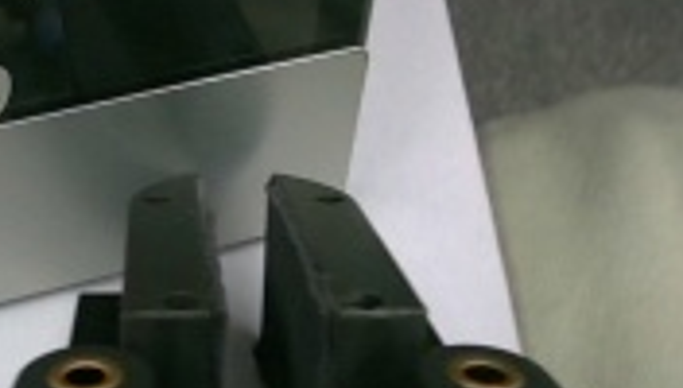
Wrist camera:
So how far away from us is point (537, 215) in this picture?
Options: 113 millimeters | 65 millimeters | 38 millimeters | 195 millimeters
195 millimeters
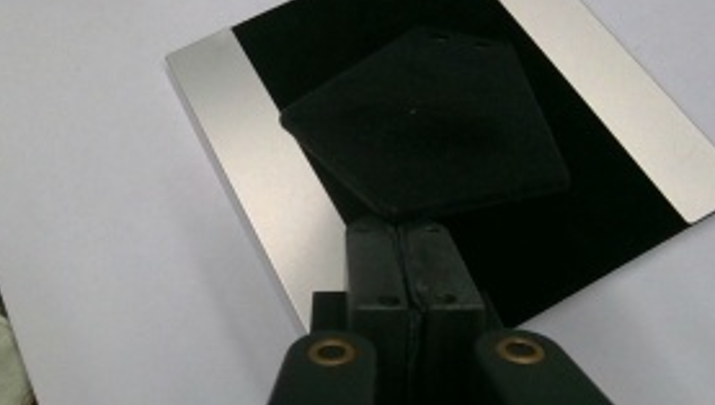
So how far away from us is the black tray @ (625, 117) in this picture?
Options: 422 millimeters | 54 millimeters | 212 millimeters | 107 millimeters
212 millimeters
